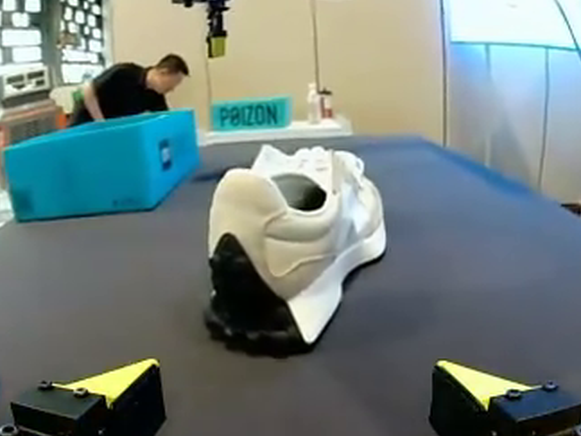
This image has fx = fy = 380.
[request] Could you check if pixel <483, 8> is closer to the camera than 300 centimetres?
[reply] Yes.
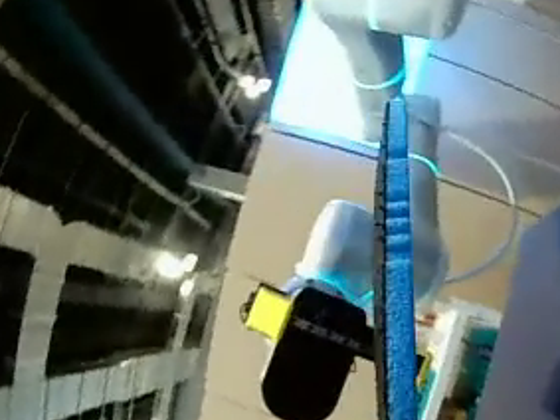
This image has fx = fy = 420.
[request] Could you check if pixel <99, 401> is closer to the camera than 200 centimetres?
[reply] No.
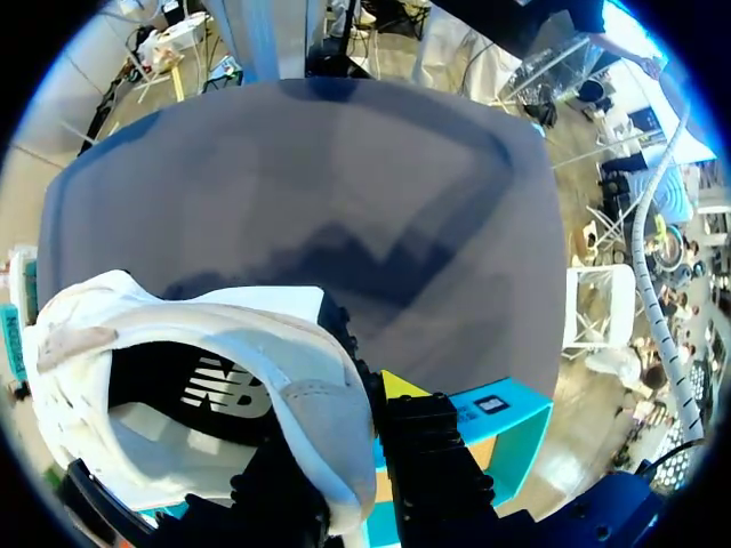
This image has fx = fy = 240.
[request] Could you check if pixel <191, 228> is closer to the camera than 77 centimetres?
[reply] Yes.
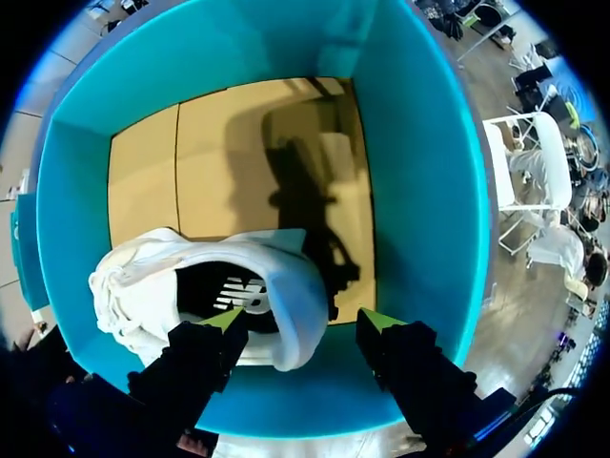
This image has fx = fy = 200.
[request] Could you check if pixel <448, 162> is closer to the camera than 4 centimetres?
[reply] No.
